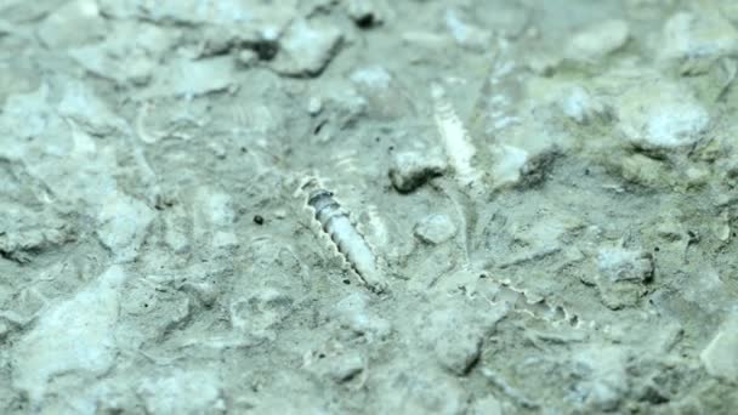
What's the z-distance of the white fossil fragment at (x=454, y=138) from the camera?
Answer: 0.286 m
